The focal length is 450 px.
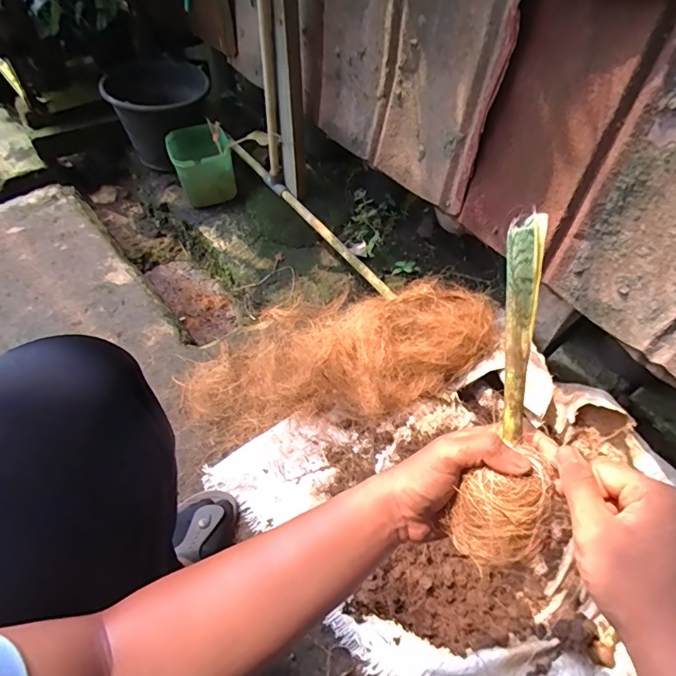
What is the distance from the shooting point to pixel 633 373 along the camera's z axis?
848 millimetres

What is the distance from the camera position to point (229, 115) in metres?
1.406

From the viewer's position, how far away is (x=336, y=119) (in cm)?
93.6

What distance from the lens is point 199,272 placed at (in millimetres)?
1273

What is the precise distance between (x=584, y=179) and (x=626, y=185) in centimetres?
5.1

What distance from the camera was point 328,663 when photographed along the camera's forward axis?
0.630m

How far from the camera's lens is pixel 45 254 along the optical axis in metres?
1.125

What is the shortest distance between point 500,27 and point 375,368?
1.772 feet

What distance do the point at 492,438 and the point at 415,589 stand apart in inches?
18.35

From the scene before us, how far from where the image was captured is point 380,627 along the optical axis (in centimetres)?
65.5

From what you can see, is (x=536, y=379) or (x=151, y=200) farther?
(x=151, y=200)

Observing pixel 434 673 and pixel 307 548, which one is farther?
pixel 434 673

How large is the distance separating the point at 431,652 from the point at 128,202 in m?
1.366

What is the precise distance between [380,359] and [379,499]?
47.4 cm

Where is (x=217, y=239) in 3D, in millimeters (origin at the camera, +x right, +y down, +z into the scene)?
(-309, -251, 1157)

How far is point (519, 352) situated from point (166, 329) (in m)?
0.816

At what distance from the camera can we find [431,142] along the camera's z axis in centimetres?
80.2

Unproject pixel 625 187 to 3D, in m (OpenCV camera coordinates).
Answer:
(0.369, -0.194, 0.582)

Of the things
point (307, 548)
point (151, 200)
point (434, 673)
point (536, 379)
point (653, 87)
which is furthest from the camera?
point (151, 200)

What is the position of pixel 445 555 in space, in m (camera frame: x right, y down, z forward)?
(0.164, 0.333, 0.692)

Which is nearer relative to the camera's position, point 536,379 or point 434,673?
point 434,673

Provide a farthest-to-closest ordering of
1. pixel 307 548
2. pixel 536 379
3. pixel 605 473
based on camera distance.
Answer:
pixel 536 379 > pixel 307 548 > pixel 605 473

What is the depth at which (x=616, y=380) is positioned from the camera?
2.797 feet
